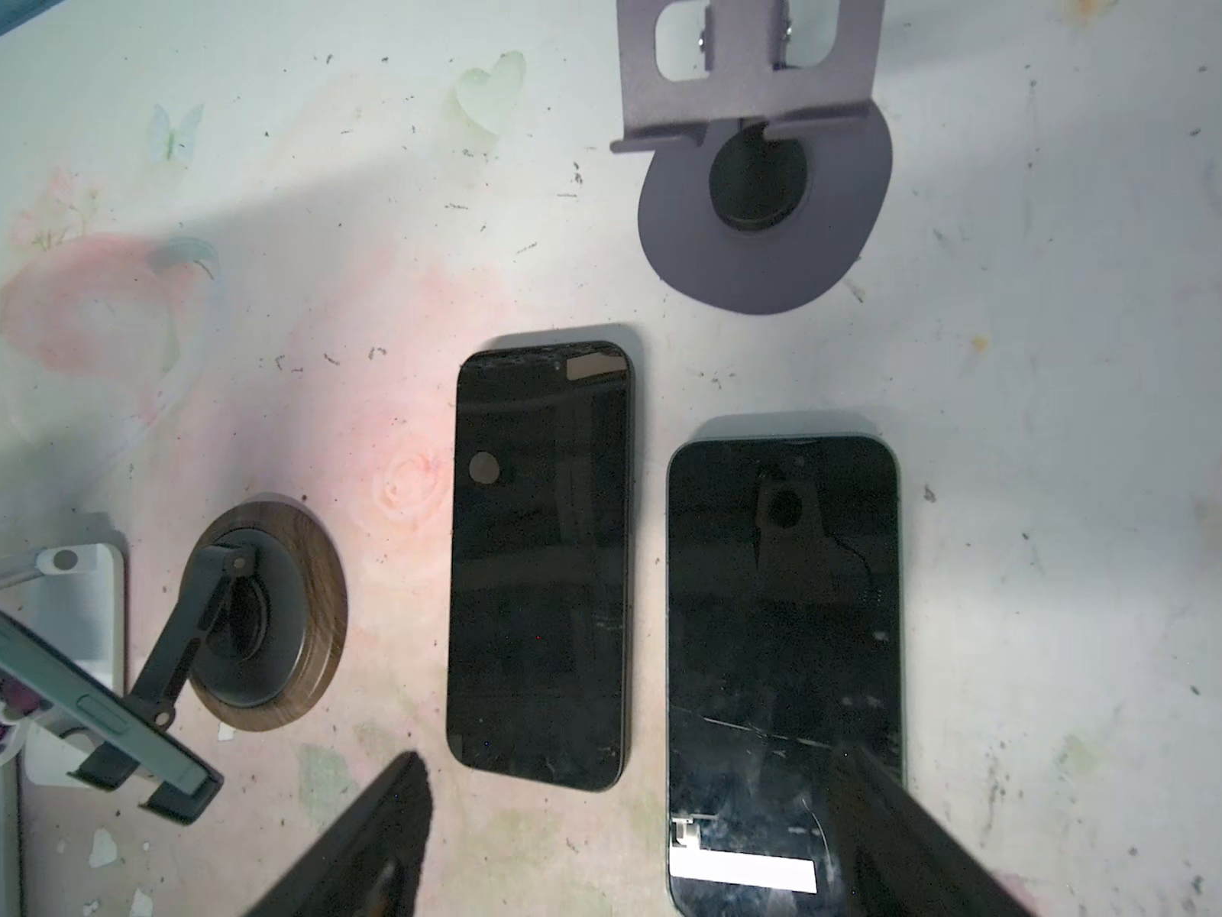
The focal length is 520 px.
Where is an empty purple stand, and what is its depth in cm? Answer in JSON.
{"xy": [763, 215], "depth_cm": 18.0}
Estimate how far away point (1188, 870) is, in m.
0.138
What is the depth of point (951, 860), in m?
0.067
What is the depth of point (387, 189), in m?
0.234
